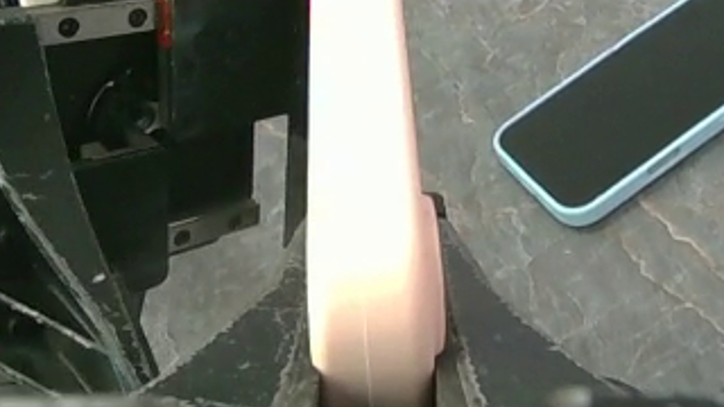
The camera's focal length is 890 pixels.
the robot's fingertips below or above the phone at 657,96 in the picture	below
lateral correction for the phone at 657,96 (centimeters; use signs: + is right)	13
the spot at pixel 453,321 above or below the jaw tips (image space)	below
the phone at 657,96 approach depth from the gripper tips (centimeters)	20
